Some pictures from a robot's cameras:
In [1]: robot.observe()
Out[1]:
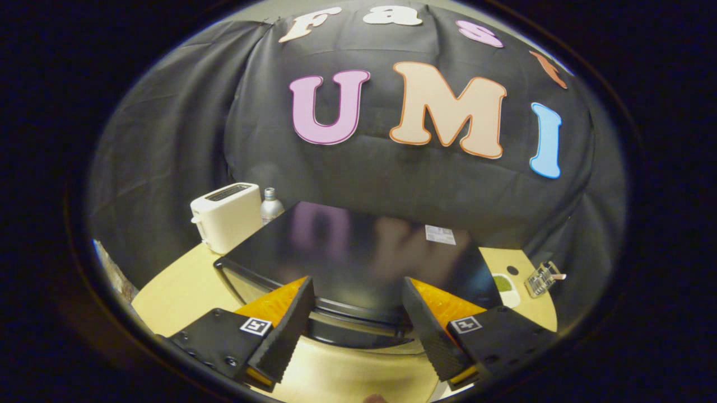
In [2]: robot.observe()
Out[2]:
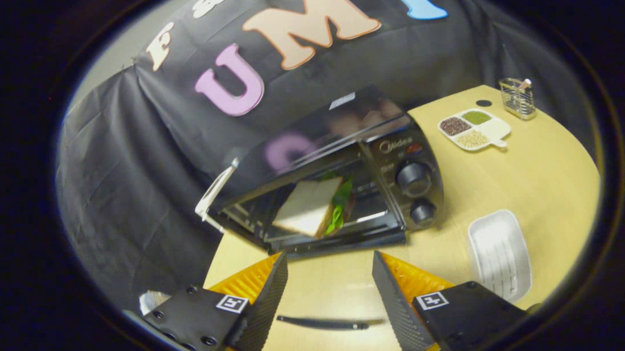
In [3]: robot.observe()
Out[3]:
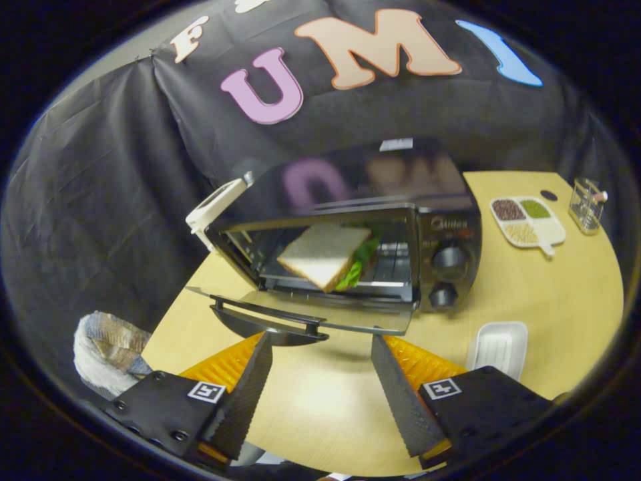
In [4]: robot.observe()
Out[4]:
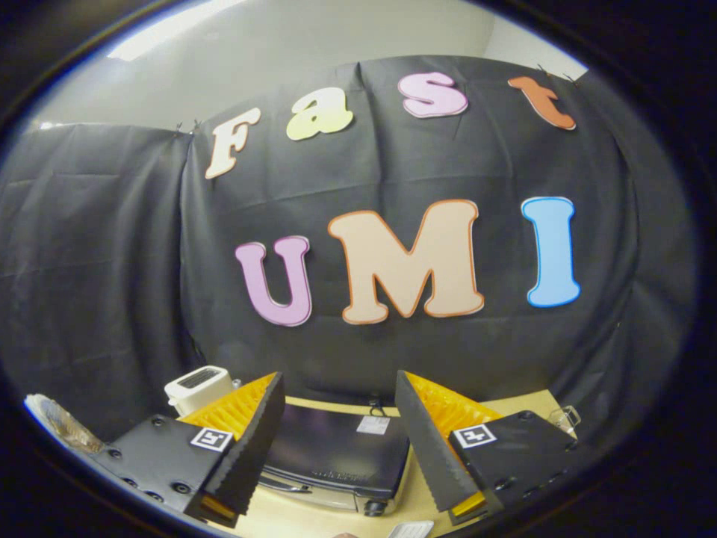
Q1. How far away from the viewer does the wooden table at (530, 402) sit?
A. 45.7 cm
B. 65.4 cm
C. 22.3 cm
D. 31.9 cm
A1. A

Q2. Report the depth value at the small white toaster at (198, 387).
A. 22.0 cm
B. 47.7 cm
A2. B

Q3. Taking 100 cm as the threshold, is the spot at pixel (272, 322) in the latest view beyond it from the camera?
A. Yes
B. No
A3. B

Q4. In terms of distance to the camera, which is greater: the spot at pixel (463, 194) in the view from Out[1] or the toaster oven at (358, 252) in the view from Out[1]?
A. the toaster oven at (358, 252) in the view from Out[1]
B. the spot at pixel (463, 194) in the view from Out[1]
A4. B

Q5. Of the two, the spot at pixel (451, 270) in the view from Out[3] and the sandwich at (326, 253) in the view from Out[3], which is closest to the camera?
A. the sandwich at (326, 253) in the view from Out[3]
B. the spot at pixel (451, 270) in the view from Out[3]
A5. B

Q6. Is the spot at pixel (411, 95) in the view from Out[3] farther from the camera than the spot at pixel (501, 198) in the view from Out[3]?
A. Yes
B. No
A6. A

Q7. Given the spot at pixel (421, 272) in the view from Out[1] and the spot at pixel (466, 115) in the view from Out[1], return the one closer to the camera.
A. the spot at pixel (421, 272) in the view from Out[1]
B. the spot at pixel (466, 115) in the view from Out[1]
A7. A

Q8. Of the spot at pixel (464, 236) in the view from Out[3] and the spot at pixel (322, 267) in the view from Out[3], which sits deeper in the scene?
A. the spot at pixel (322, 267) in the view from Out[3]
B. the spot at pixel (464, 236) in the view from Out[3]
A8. A

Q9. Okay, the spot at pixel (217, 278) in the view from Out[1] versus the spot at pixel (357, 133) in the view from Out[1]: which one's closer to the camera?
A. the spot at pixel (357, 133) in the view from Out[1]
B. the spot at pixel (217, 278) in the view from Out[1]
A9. B

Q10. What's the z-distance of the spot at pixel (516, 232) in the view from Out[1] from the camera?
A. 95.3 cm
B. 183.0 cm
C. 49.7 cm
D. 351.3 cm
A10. C

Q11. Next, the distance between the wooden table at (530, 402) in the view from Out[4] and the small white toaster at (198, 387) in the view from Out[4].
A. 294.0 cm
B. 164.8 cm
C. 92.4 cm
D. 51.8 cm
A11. C

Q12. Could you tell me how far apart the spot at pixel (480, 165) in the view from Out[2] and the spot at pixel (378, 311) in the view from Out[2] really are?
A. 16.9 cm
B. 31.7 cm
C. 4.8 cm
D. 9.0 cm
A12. B

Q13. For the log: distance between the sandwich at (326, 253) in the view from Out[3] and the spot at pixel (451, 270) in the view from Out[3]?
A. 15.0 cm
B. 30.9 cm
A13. A

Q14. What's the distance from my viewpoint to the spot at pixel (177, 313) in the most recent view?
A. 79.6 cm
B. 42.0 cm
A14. A

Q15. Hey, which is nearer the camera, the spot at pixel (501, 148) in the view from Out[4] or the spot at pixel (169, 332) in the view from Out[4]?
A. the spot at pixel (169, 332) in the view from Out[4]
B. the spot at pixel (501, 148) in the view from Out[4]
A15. B

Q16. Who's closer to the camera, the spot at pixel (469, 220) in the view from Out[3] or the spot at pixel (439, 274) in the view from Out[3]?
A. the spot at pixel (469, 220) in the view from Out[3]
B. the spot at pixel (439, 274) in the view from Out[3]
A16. A

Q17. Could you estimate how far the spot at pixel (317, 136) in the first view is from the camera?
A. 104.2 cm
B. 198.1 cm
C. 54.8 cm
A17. C

